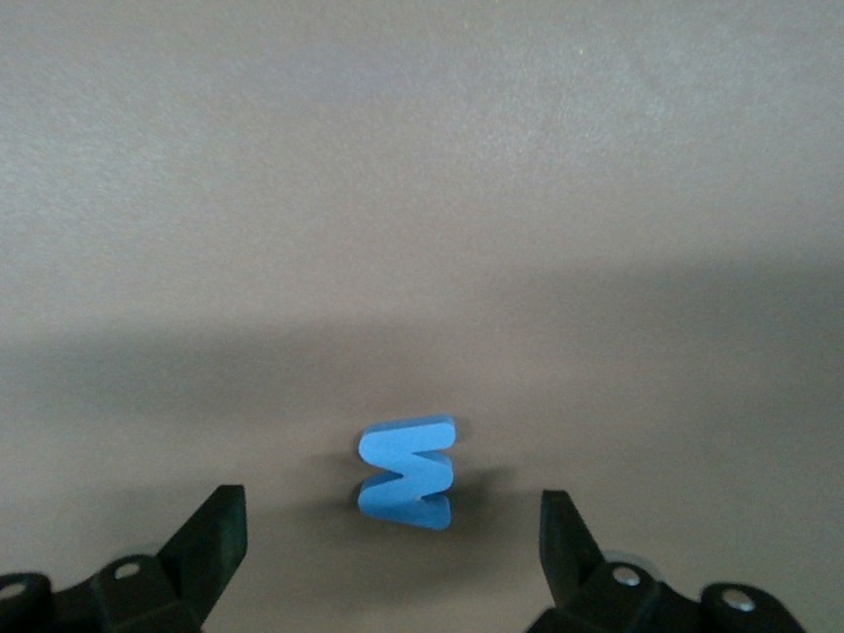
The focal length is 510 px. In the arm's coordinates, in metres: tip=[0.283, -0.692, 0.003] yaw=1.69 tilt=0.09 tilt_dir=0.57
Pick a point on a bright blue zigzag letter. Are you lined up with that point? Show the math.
Bright blue zigzag letter: pixel (408, 474)
Where the gripper would land: (394, 505)
Gap right in the picture ≈ 0.005 m
Gap up in the picture ≈ 0.011 m
Picture right, in the arm's axes = (cos(yaw), sin(yaw)) = (cos(1.69), sin(1.69)) = (-0.119, 0.993)
Picture up, in the arm's axes = (-sin(yaw), cos(yaw)) = (-0.993, -0.119)
Move = gap right × picture right + gap up × picture up = 0.005 × (-0.119, 0.993) + 0.011 × (-0.993, -0.119) = (-0.012, 0.004) m
Goal = tip + move = (0.283, -0.692) + (-0.012, 0.004) = (0.271, -0.688) m
Length of the move = √((-0.012)² + 0.004²) = 0.013 m
Lined up (within 0.02 m)? 0.013 < 0.02, so yes
